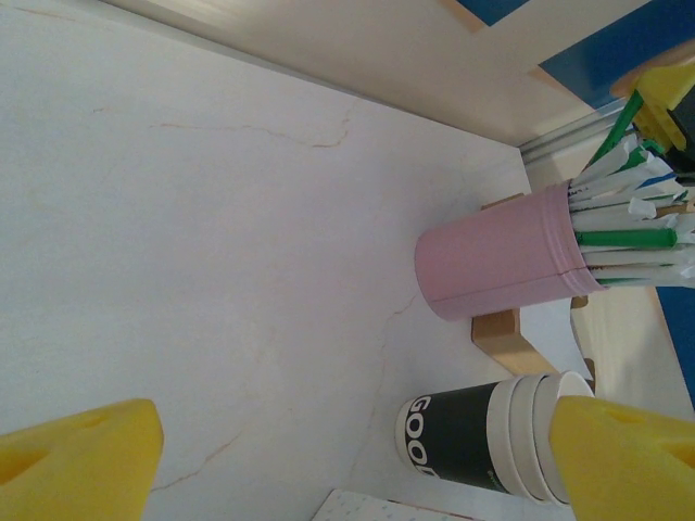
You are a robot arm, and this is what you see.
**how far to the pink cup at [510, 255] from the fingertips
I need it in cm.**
31.5cm

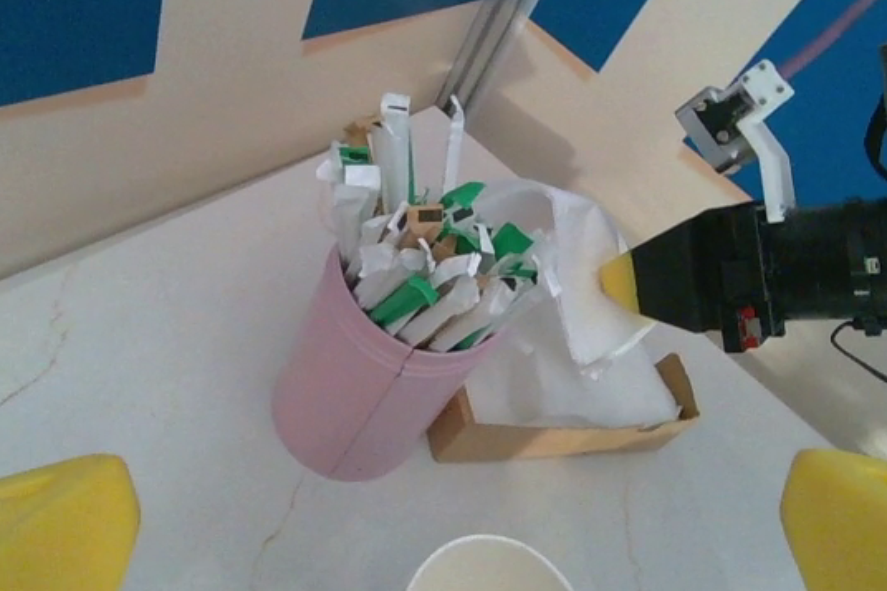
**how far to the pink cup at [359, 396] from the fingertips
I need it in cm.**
26.4cm

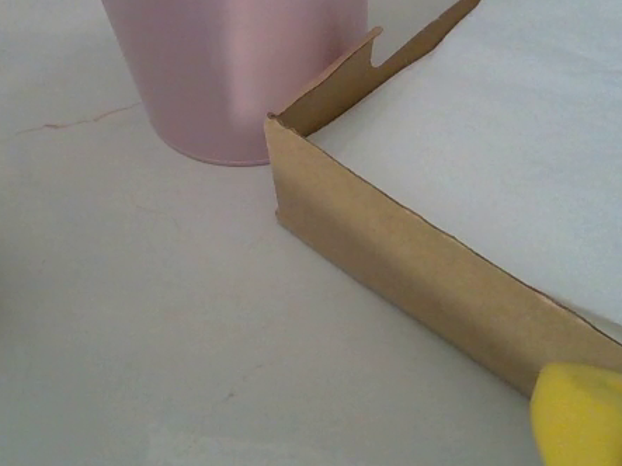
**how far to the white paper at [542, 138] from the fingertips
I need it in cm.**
12.2cm

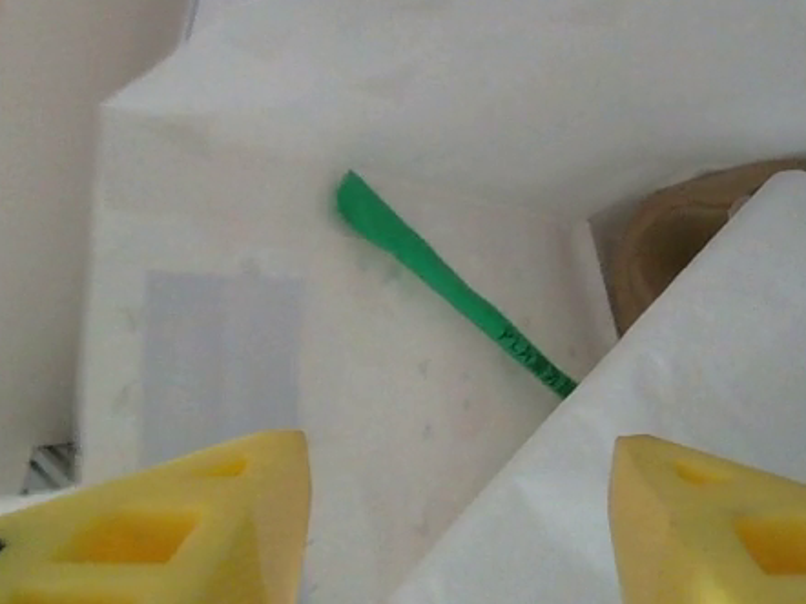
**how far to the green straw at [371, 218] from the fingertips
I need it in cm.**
11.2cm

